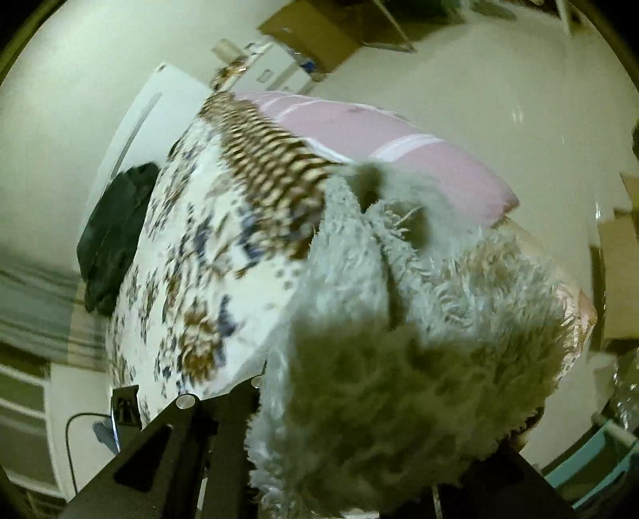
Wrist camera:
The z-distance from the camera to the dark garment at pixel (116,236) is 37.5 inches.
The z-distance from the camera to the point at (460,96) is 27.0 inches.
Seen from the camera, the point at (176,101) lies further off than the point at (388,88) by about 9.4 inches.
